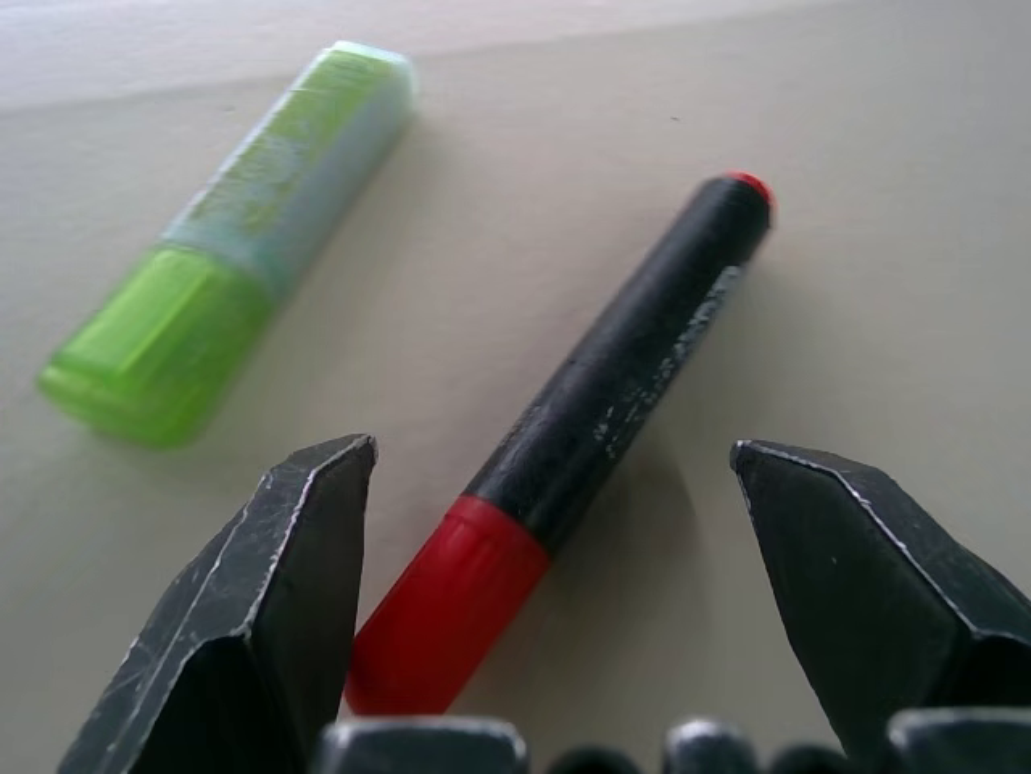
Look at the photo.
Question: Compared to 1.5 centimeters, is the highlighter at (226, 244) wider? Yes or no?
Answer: yes

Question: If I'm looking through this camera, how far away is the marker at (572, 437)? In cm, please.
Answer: Looks like 10.6 centimeters.

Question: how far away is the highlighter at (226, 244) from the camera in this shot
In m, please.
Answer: Close to 0.121 meters.

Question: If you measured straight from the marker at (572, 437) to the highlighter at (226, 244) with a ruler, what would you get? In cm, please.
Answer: Best guess: 7.5 centimeters.

